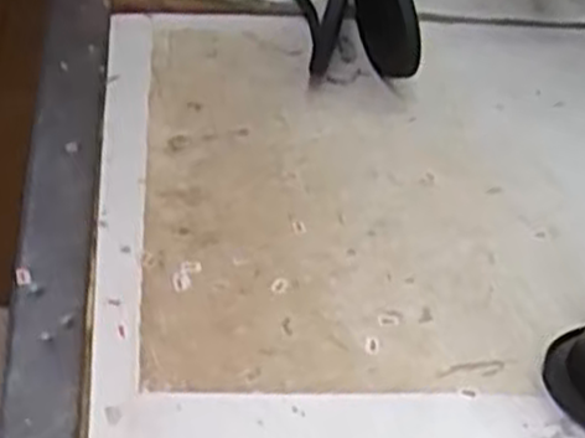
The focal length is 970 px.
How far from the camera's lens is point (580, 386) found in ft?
1.687

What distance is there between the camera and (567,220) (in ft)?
2.046

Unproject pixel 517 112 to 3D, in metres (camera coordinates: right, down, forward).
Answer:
(0.163, -0.078, 0.712)

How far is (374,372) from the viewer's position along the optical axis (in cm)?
51.0

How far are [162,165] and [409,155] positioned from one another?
0.546 feet

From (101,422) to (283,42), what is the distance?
14.50 inches

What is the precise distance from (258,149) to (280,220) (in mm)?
70

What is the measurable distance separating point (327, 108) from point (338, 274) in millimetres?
167

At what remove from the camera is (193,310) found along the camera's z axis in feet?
1.742

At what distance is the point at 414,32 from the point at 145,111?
0.192m

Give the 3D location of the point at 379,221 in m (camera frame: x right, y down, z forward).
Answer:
(0.054, 0.001, 0.603)

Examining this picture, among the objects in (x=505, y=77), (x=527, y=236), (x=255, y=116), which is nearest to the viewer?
(x=527, y=236)

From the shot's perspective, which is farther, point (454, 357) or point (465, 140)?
point (465, 140)

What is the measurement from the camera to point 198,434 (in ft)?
1.532

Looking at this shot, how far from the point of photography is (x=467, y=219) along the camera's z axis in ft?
2.007

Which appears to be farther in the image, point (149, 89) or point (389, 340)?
point (149, 89)

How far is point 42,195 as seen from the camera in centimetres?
61.7

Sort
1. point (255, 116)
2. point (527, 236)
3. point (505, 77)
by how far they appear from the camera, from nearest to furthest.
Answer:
point (527, 236), point (255, 116), point (505, 77)

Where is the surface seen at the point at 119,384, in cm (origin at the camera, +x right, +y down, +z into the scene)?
(-8.7, 8.3, 48.8)

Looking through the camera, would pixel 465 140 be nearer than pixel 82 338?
No

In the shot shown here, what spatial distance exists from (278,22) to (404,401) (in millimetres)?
364

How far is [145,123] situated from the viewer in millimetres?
645

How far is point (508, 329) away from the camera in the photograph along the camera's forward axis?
0.544 metres
